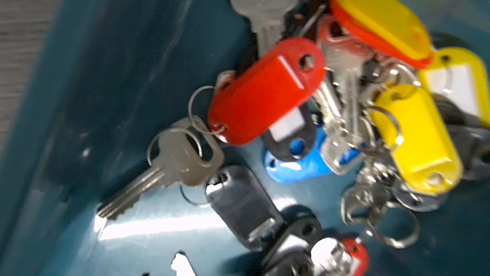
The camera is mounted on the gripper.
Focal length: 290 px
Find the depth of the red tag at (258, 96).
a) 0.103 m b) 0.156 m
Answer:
a
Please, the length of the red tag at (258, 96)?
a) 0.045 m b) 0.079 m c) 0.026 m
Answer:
a
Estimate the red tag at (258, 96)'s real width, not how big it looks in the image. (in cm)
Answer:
2.0 cm
